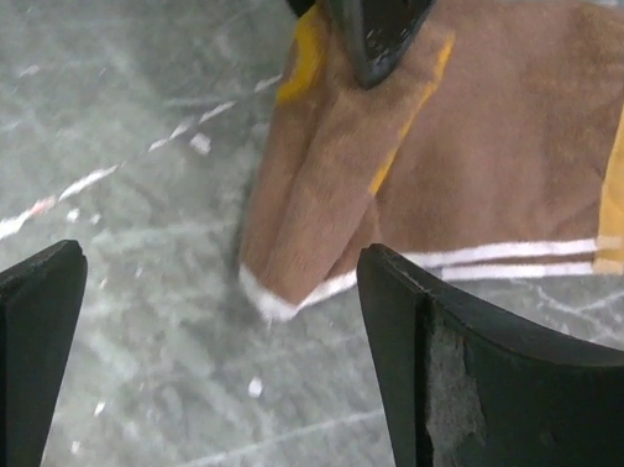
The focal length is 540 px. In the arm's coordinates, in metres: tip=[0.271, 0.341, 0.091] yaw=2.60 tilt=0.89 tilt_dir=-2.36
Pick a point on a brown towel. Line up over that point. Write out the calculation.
Brown towel: pixel (465, 166)
Spot straight below the gripper: (170, 230)
Error right in the image ≈ 0.136 m
Error up in the image ≈ 0.028 m
Image right, in the arm's axes = (cos(yaw), sin(yaw)) = (cos(2.60), sin(2.60)) = (-0.857, 0.516)
Image up, in the arm's axes = (-sin(yaw), cos(yaw)) = (-0.516, -0.857)
Move = error right × image right + error up × image up = 0.136 × (-0.857, 0.516) + 0.028 × (-0.516, -0.857) = (-0.131, 0.046) m
Goal = tip + move = (0.271, 0.341) + (-0.131, 0.046) = (0.140, 0.387) m
Length of the move = √((-0.131)² + 0.046²) = 0.139 m
Lined up to begin with (within 0.02 m)? 0.139 ≥ 0.02, so no
